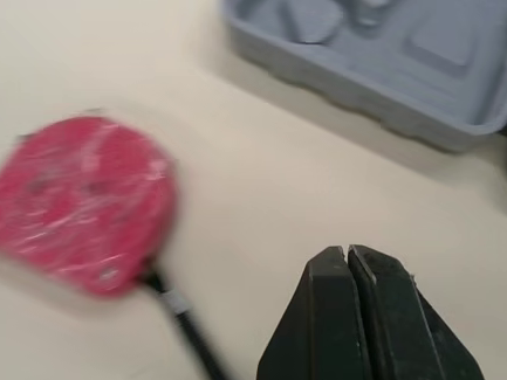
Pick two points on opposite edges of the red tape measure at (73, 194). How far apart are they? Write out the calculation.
Physical size ≈ 5.7 cm
Endpoints: (42, 272), (105, 117)
Size in pixels = sqrt((105 - 42)^2 + (272 - 117)^2) = 167 px
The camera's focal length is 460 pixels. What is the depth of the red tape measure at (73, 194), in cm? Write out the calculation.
Depth = focal length * physical size / size in pixels = 460 * 5.7 / 167 = 15.7 cm
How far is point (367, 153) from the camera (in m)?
0.186
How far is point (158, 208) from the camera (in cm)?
15.3
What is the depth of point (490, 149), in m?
0.189
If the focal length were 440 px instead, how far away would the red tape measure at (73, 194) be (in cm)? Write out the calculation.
Depth = focal length * physical size / size in pixels = 440 * 5.7 / 167 = 15.0 cm
